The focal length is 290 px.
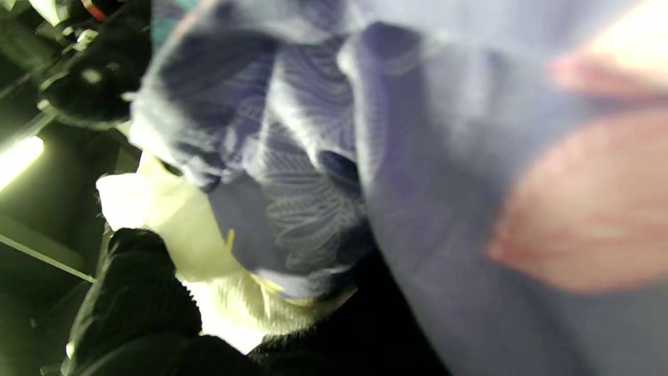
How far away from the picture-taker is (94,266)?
3.307 m

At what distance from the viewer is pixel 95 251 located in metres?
3.392
